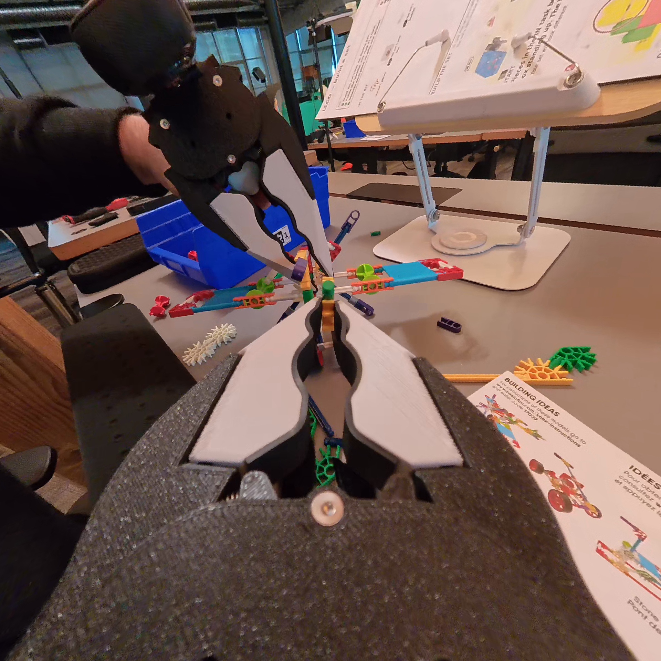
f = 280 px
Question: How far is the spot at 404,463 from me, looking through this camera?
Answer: 2.5 inches

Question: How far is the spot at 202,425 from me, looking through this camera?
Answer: 2.8 inches

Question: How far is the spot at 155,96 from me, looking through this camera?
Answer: 6.9 inches

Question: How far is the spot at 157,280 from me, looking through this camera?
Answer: 20.4 inches

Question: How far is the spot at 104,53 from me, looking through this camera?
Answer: 4.3 inches

